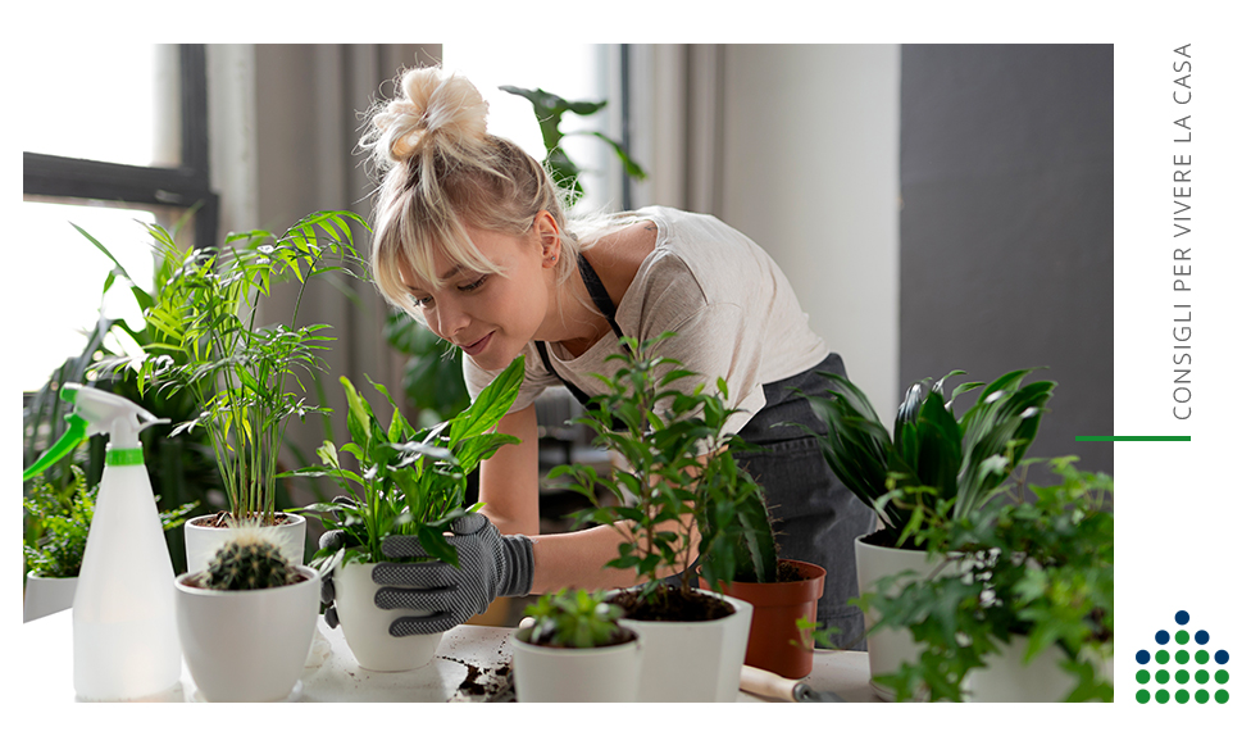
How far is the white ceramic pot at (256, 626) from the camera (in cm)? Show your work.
Opposite edges: (176, 624), (316, 624)
Physical size ~ 10.4 cm
Size in pixels = 316 - 176 = 140 px
Focal length ~ 810 px
Depth = focal length * physical size / size in pixels = 810 * 10.4 / 140 = 60.2 cm
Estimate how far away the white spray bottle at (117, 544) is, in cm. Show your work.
Opposite edges: (91, 386), (111, 701)
Physical size ~ 24.7 cm
Size in pixels = sqrt((111 - 91)**2 + (701 - 386)**2) = 316 px
Depth = focal length * physical size / size in pixels = 810 * 24.7 / 316 = 63.3 cm
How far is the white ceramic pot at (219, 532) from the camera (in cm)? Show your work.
Opposite edges: (184, 543), (305, 534)
Physical size ~ 12.0 cm
Size in pixels = sqrt((305 - 184)**2 + (543 - 534)**2) = 121 px
Depth = focal length * physical size / size in pixels = 810 * 12.0 / 121 = 80.3 cm
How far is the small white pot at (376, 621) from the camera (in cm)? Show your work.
Opposite edges: (332, 577), (431, 662)
Physical size ~ 11.2 cm
Size in pixels = sqrt((431 - 332)**2 + (662 - 577)**2) = 130 px
Depth = focal length * physical size / size in pixels = 810 * 11.2 / 130 = 69.8 cm
